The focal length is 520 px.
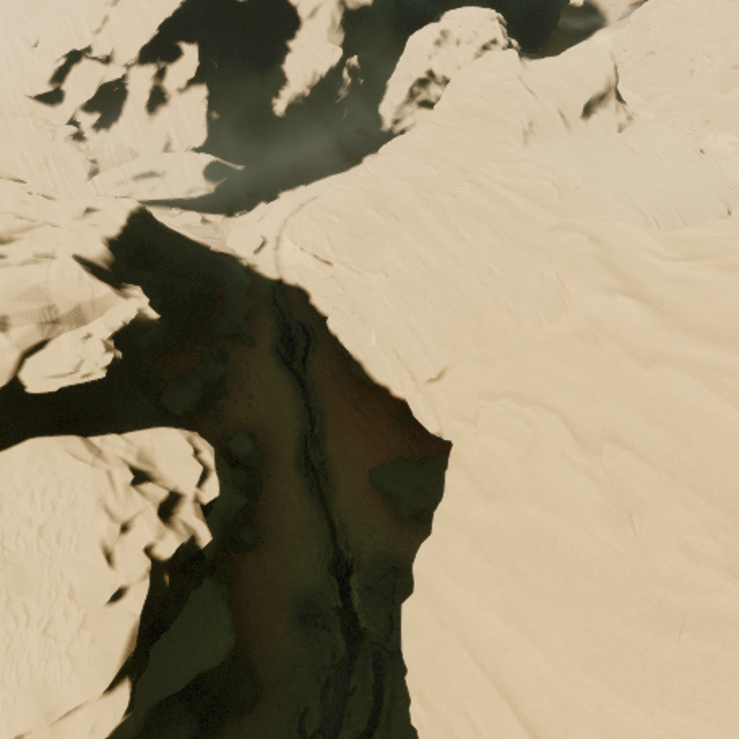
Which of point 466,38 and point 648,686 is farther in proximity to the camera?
point 466,38

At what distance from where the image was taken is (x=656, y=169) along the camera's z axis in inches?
1334

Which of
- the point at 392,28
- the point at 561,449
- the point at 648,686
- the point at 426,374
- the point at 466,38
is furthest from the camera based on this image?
the point at 392,28

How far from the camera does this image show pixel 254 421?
115ft

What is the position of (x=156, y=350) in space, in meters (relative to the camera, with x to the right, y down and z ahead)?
(-11.73, -1.17, 28.17)

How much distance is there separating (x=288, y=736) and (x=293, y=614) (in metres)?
5.22

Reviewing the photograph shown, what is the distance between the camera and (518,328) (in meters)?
30.1

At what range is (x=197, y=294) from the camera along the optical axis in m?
34.3

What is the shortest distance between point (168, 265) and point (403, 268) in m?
14.9

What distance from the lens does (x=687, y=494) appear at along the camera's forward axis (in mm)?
8313

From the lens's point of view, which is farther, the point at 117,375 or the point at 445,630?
the point at 117,375

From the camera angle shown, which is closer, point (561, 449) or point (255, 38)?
point (561, 449)

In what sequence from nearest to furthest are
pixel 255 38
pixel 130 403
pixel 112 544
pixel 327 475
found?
1. pixel 112 544
2. pixel 130 403
3. pixel 327 475
4. pixel 255 38

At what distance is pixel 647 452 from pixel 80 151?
53.4m

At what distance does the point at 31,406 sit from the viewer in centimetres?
1658

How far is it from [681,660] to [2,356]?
59.8 feet

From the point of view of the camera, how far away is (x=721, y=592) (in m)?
7.58

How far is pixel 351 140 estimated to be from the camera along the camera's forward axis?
185ft

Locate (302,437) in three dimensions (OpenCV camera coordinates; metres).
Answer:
(-4.53, 4.41, 35.34)

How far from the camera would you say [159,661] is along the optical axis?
22878mm

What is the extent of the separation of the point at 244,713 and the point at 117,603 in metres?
17.5

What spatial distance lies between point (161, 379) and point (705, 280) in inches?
870

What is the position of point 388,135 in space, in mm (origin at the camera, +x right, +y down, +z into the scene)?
(2101, -25962, 55222)
